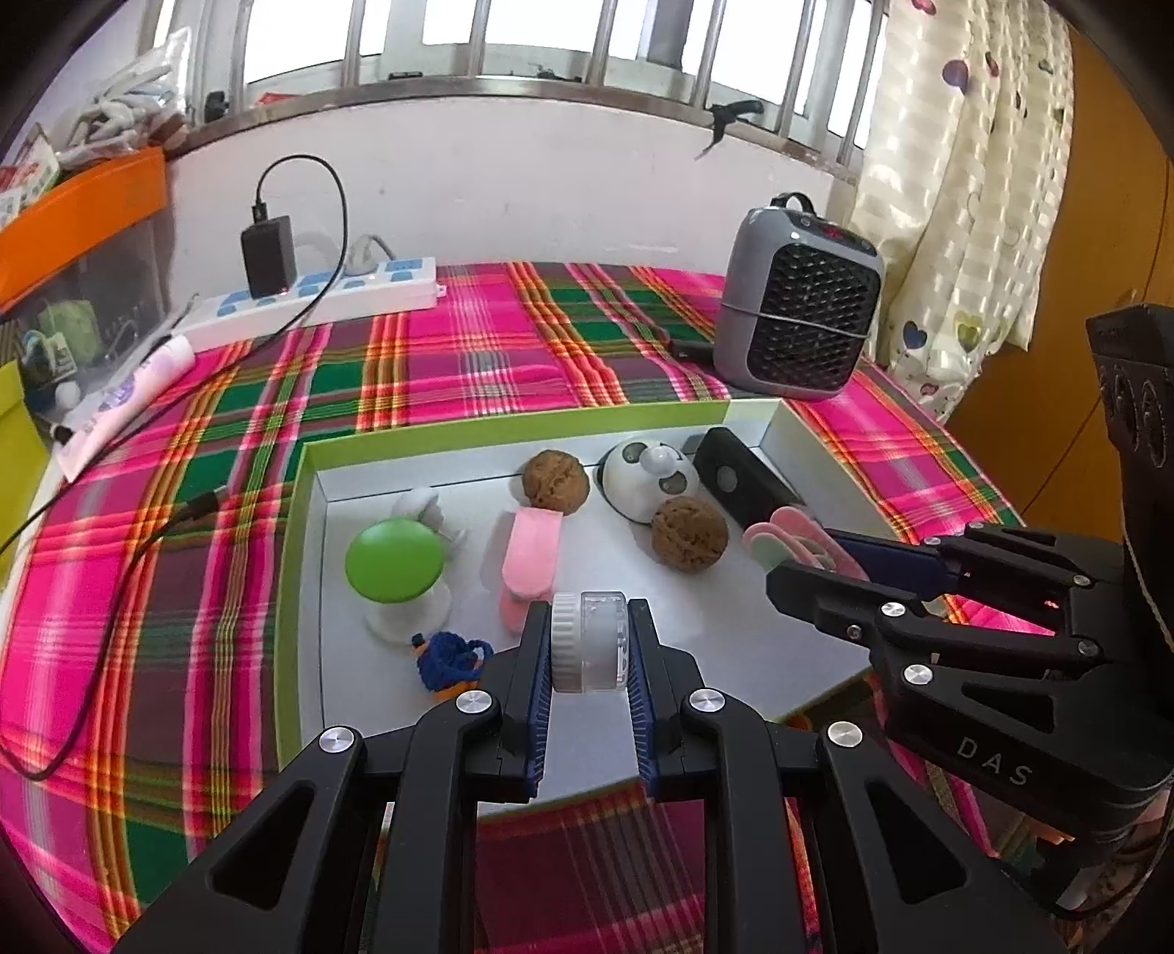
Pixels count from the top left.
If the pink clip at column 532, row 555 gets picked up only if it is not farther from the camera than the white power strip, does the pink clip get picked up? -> yes
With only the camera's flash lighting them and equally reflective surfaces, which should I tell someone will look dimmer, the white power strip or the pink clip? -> the white power strip
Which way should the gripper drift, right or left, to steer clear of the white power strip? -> right
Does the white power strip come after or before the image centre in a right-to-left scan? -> after
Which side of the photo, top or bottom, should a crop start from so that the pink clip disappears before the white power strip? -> bottom
